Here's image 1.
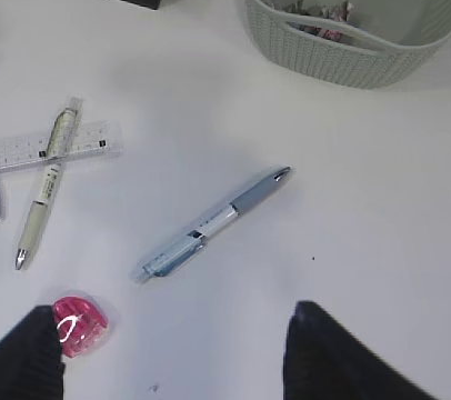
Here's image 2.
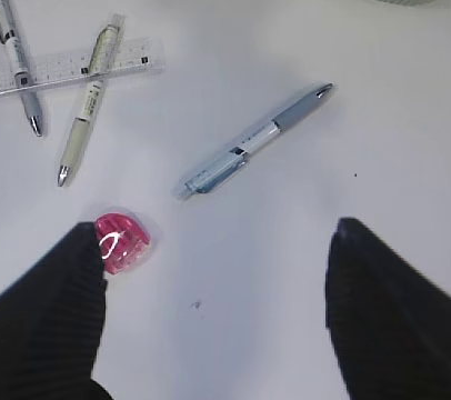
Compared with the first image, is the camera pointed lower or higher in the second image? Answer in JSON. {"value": "lower"}
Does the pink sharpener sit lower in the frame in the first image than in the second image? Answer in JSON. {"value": "yes"}
